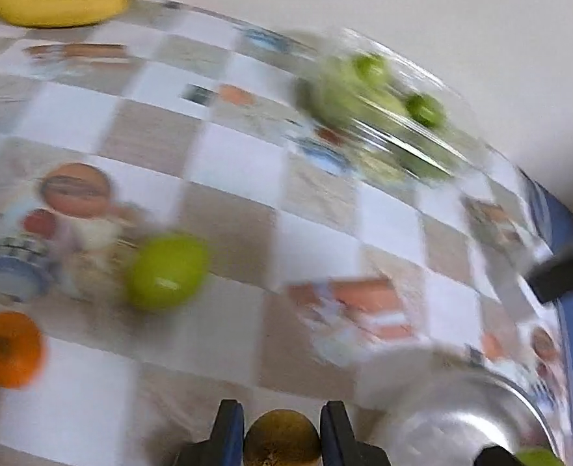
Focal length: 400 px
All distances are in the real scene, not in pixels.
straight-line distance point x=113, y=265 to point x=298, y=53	31.9 centimetres.
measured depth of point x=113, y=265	21.2 centimetres.
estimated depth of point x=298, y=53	41.6 centimetres.
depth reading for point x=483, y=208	41.2 centimetres.
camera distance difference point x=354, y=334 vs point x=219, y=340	3.9 centimetres.
